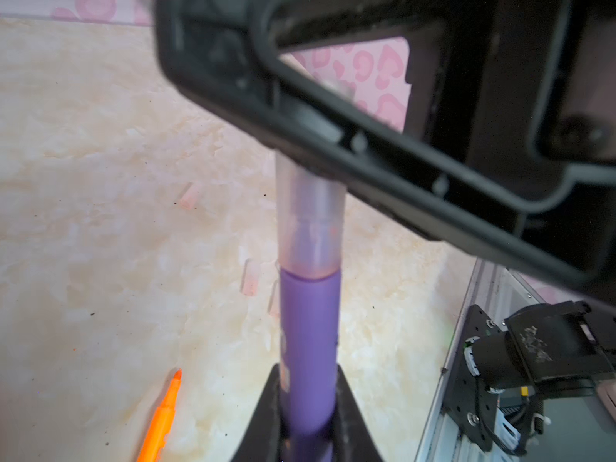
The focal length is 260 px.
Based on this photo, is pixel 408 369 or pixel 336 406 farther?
pixel 408 369

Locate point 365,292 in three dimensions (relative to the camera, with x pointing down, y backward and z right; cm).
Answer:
(8.1, -36.7, 8.1)

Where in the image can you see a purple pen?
(308, 340)

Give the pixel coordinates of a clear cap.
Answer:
[311, 223]

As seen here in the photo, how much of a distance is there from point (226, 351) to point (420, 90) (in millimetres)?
255

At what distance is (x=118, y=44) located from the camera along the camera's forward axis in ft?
1.300

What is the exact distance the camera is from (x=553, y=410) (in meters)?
0.415

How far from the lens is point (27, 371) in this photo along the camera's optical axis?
18.5cm

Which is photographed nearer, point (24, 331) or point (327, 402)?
point (327, 402)

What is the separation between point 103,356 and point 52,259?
0.094 m

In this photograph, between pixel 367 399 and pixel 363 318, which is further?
pixel 363 318

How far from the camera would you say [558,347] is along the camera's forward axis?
10.96 inches

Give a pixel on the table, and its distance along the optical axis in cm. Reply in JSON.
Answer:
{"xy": [65, 159], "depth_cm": 27.3}

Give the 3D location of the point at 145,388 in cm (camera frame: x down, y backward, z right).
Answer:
(12.0, -21.0, -13.3)

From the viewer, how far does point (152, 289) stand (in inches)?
9.76

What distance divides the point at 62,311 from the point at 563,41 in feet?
1.017

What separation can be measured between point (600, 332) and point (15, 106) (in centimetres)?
65.0

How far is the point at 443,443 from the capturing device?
0.303 metres

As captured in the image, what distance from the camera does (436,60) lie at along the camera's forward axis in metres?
0.067

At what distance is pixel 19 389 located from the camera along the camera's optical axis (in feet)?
0.588
